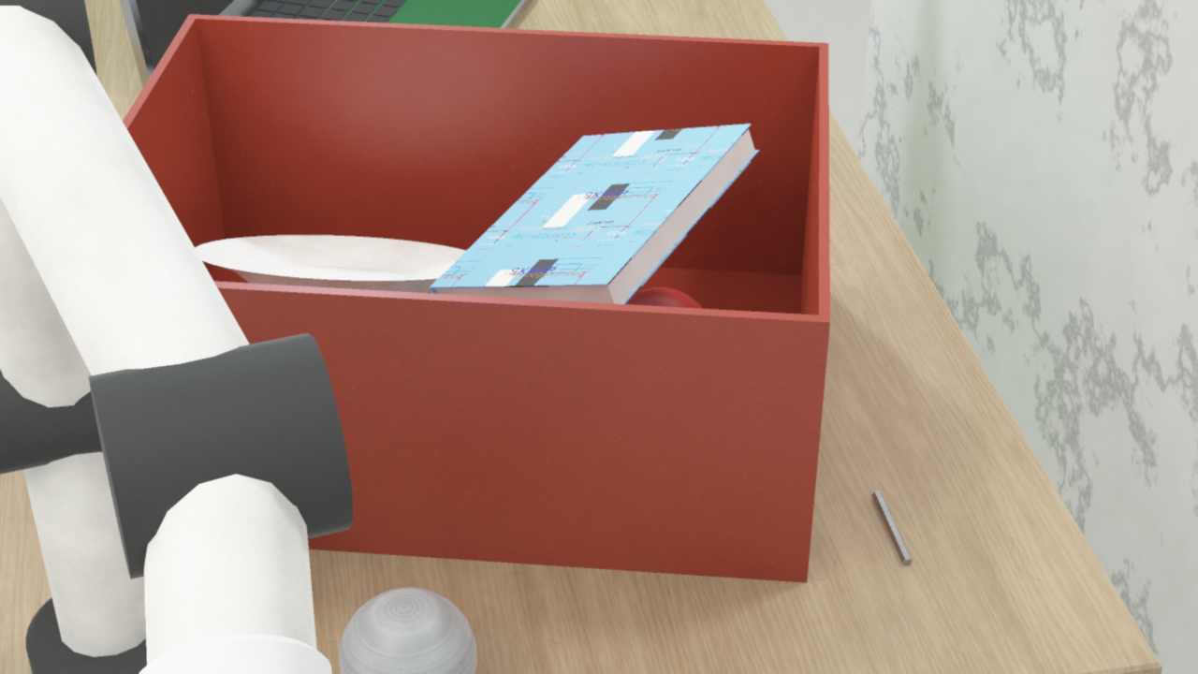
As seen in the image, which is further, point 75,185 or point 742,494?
point 742,494

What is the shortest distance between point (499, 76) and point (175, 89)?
0.199 metres

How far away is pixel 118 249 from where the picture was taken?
0.586m

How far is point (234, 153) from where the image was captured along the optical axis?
1231mm

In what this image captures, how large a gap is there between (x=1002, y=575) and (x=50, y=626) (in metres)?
0.495

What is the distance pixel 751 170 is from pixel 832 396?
0.528ft

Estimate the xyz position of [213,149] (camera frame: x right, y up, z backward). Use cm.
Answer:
(-25.2, 12.3, -123.0)

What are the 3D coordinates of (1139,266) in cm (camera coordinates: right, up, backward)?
(39.9, 5.2, -138.8)

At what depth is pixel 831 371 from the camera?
116.0 centimetres

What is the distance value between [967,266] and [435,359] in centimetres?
91.4

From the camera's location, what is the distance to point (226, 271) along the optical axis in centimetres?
124.4

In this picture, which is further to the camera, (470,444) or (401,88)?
(401,88)

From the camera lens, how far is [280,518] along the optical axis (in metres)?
0.546

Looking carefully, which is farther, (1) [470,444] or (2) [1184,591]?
(2) [1184,591]

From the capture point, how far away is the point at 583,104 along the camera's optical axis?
118.4 centimetres

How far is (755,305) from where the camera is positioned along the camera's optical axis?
3.980 feet

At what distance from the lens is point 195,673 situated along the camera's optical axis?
0.509 metres

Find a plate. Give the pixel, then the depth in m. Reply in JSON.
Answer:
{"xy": [333, 261], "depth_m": 1.159}
